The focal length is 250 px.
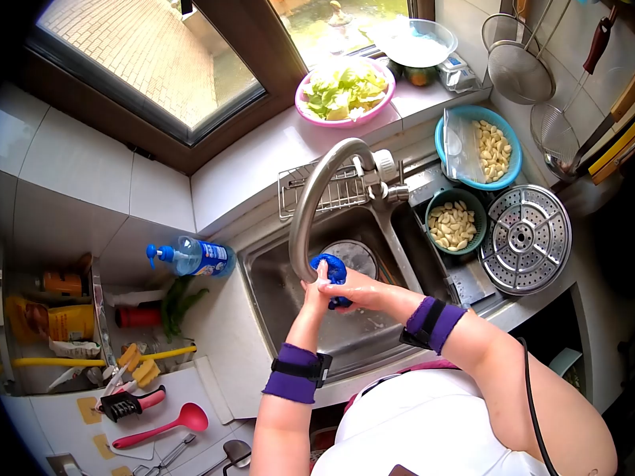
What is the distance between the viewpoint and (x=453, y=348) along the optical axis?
0.991ft

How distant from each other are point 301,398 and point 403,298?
0.241 meters

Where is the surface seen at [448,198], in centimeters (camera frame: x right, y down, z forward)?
(34.2, -10.7, 57.3)

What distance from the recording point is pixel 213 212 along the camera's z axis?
62.3 cm

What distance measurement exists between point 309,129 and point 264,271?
0.426m

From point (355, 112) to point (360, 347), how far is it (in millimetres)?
646

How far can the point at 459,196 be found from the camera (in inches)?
22.22

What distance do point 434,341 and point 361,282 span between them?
0.549 ft

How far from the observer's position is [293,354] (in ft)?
1.245

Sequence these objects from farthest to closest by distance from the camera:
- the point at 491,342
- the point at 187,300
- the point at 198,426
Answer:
1. the point at 187,300
2. the point at 198,426
3. the point at 491,342

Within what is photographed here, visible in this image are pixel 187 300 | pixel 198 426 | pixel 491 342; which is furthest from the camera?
pixel 187 300

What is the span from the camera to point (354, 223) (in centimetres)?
80.9

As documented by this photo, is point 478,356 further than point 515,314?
No

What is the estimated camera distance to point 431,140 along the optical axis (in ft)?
1.804

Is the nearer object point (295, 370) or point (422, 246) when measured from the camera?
point (295, 370)

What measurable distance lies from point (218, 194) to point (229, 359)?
0.487 m

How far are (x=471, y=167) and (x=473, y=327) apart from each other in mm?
365

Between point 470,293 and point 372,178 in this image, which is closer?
point 372,178

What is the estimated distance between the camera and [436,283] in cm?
69.3

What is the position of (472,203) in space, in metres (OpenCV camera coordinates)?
(0.408, -0.095, 0.549)

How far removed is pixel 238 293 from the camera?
2.181ft

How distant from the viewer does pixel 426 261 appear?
0.729 m

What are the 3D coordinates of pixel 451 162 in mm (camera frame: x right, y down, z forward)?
(292, -171, 462)
